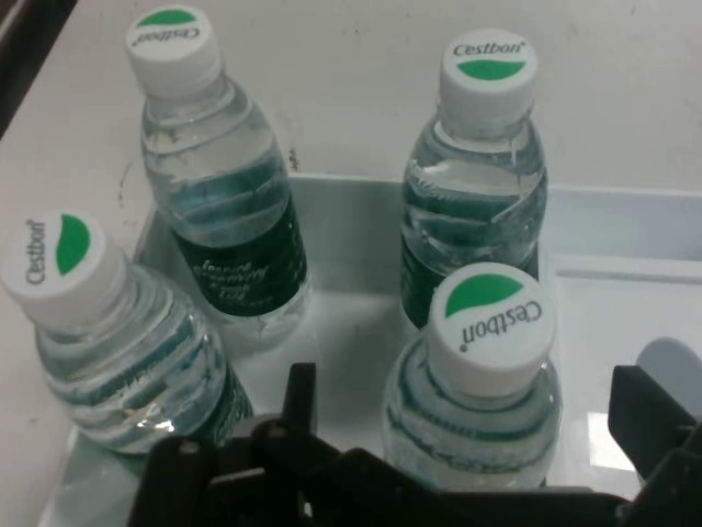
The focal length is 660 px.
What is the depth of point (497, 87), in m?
0.21
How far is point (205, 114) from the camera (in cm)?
25.6
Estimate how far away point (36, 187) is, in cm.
45.9
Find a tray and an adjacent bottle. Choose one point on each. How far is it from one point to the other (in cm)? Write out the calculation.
Tray: at (590, 242), depth ≈ 34.7 cm
Adjacent bottle: at (474, 189), depth ≈ 25.0 cm
Difference across the image ≈ 8.0 cm
Depth difference = 34.7 − 25.0 = 9.7 cm
Straight-line distance = √(difference across the image² + depth difference²) = √(8.0² + 9.7²) = 12.6 cm
